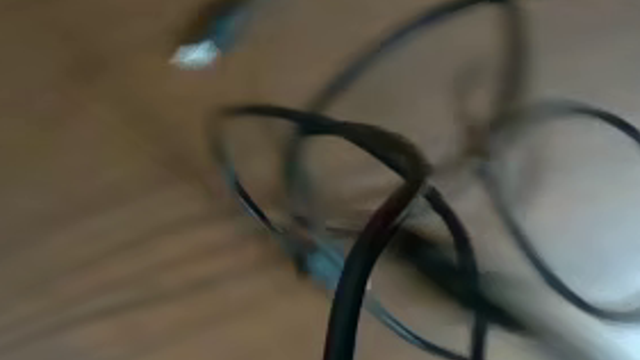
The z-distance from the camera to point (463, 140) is 27.3 centimetres.
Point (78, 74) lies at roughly 25.4 centimetres from the camera.
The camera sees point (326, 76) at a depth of 26.4 centimetres.
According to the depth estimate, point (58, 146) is 25.6 centimetres from the camera.
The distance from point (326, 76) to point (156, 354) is 11.8 centimetres.
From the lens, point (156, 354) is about 26.9 centimetres away.
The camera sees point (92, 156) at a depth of 25.8 centimetres.
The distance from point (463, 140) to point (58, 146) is 14.3 centimetres.
